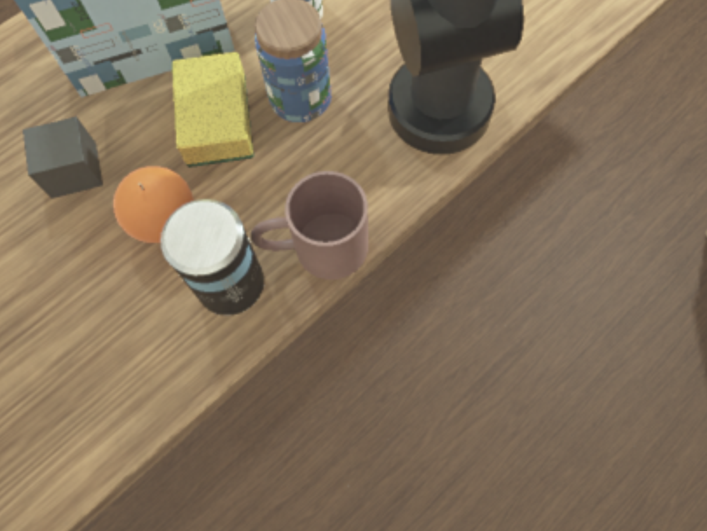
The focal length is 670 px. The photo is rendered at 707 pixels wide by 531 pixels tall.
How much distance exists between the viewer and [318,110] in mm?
701

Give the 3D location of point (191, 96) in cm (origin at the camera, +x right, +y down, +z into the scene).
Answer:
(-16.5, -17.2, 68.2)

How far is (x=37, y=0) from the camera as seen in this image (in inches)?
23.78

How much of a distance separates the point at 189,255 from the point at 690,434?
1.24 m

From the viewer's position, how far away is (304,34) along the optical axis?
60.7 cm

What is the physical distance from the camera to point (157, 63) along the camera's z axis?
28.61 inches

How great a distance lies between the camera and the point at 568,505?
1.34 m

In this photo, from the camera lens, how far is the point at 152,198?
0.61 metres

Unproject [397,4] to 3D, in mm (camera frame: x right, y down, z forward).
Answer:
(38, -227, 575)

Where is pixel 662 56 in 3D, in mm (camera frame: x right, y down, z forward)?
(810, -547, 1720)

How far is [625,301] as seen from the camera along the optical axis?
1489 millimetres

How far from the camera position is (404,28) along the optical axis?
576 mm

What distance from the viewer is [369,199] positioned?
0.68 metres
